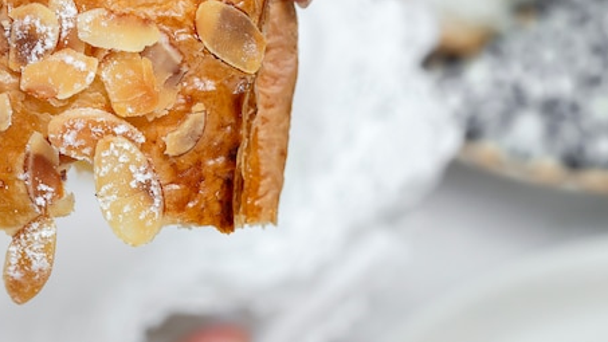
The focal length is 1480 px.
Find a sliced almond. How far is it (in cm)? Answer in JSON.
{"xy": [128, 191], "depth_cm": 22.6}
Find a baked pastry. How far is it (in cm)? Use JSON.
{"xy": [113, 65], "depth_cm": 22.9}
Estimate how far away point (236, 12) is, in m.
0.235
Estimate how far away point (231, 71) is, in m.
0.234
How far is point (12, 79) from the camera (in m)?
0.229
